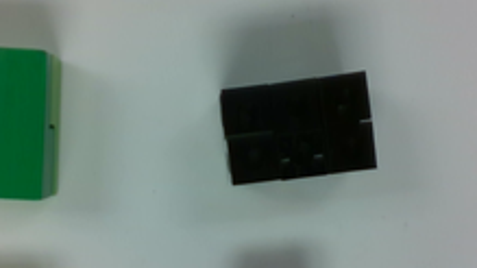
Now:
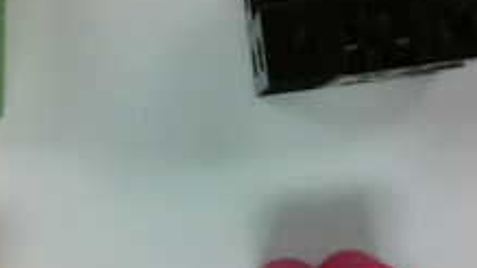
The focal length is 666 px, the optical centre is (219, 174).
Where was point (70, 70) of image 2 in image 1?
[103, 163]
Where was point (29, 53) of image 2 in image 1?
[75, 151]
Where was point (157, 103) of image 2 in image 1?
[162, 185]
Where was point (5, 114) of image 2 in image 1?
[59, 192]
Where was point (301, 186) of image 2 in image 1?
[259, 242]
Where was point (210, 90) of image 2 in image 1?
[197, 176]
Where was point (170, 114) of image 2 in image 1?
[170, 192]
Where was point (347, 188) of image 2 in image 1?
[290, 244]
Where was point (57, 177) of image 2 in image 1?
[93, 235]
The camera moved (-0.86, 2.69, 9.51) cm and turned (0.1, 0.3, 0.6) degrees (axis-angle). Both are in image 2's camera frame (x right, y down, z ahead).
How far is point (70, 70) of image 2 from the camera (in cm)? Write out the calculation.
In image 1: (103, 163)
Lens distortion: small
Without the rotation = (103, 163) rotated by (-0.1, -0.3, -0.6) degrees = (99, 165)
Disparity in y = 165 - 70 = 95 px
Pixels from centre = 165 - 174 = -9 px
Depth = (focal length · move down - pixels from centre · move ahead) / disparity = (666 · 2.69 - (-9) · 9.51) / 95 = (1791.54 - (-85.59)) / 95 = 1877.13 / 95 = 19.8 cm
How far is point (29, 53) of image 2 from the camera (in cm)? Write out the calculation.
In image 1: (75, 151)
Lens distortion: small
Without the rotation = (75, 151) rotated by (-0.1, -0.3, -0.6) degrees = (71, 154)
Disparity in y = 154 - 53 = 101 px
Pixels from centre = 154 - 174 = -20 px
Depth = (focal length · move down - pixels from centre · move ahead) / disparity = (666 · 2.69 - (-20) · 9.51) / 101 = (1791.54 - (-190.2)) / 101 = 1981.74 / 101 = 19.6 cm
